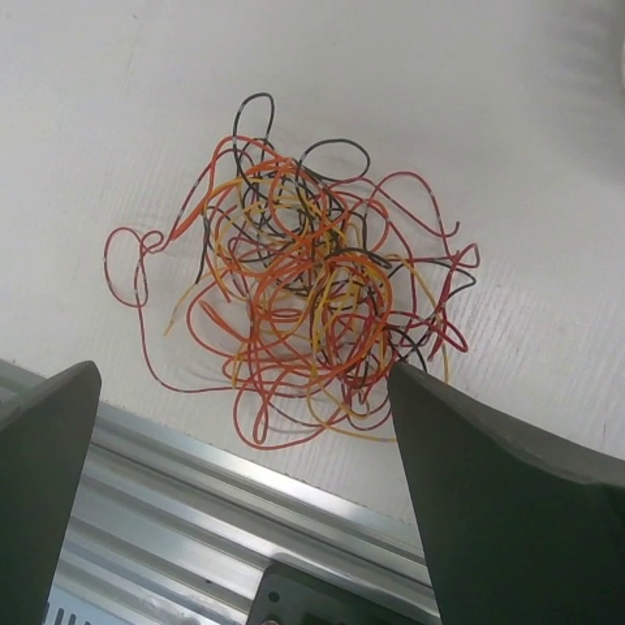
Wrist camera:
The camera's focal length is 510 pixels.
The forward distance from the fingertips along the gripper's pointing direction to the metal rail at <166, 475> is 38 millimeters.
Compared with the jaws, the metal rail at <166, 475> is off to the left.
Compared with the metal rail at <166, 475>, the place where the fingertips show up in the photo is higher.
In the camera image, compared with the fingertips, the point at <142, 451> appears lower.
